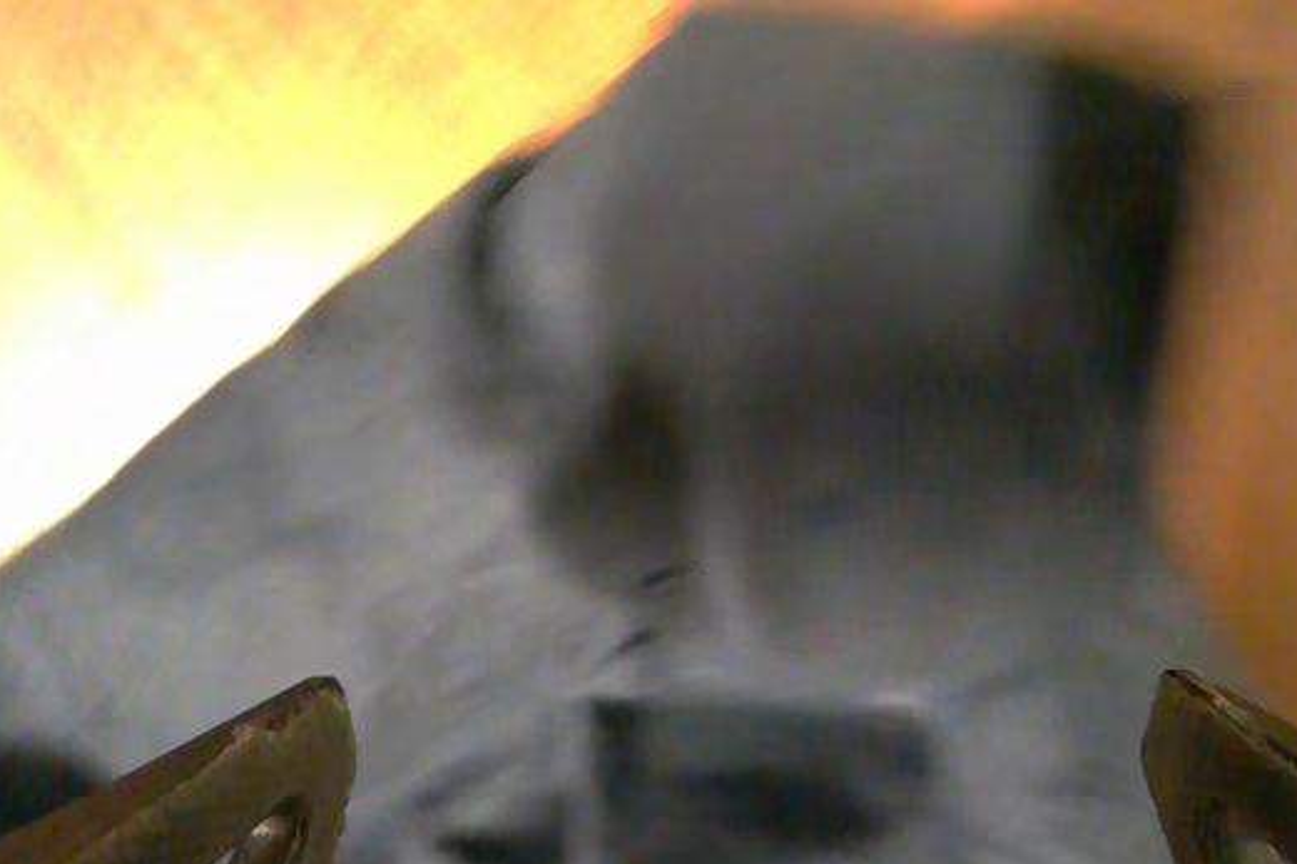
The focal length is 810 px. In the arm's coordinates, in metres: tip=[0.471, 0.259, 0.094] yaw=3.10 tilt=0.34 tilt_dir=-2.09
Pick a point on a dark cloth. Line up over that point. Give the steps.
Dark cloth: pixel (690, 436)
Where the gripper would land: (674, 530)
Offset right in the image ≈ 0.004 m
Offset up in the image ≈ 0.023 m
Image right, in the arm's axes = (cos(yaw), sin(yaw)) = (cos(3.10), sin(3.10)) = (-0.999, 0.042)
Image up, in the arm's axes = (-sin(yaw), cos(yaw)) = (-0.042, -0.999)
Move = offset right × image right + offset up × image up = 0.004 × (-0.999, 0.042) + 0.023 × (-0.042, -0.999) = (-0.005, -0.023) m
Target = tip + move = (0.471, 0.259) + (-0.005, -0.023) = (0.466, 0.236) m
Distance to move = √((-0.005)² + (-0.023)²) = 0.024 m
Lined up to begin with (within 0.02 m)? 0.024 ≥ 0.02, so no
